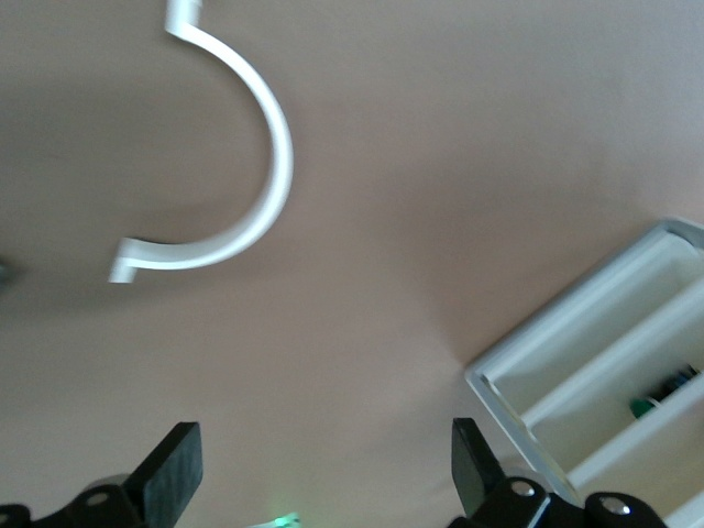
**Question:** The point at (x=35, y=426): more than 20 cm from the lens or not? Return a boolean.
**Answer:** True

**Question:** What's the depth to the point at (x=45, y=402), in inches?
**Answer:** That's 13.9 in.

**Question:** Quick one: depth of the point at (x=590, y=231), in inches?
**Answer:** 17.2 in or so.

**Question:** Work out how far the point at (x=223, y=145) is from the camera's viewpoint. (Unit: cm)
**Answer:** Depth: 29.5 cm.

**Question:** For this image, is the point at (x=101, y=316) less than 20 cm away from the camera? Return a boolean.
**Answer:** False

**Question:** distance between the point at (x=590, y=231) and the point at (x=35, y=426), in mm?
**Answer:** 550 mm

